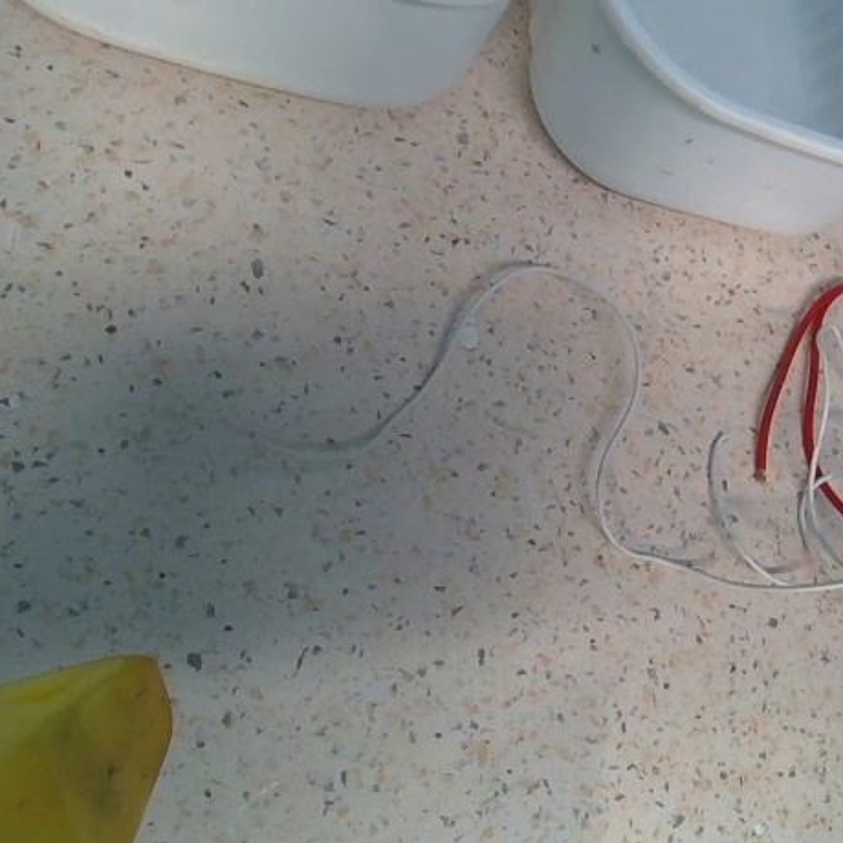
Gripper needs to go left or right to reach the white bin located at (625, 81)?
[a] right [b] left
a
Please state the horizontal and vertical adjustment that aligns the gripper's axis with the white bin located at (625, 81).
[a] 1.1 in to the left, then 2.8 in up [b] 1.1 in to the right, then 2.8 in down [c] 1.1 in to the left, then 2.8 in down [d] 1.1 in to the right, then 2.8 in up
d
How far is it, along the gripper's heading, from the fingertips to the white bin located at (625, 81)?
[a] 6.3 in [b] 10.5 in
a
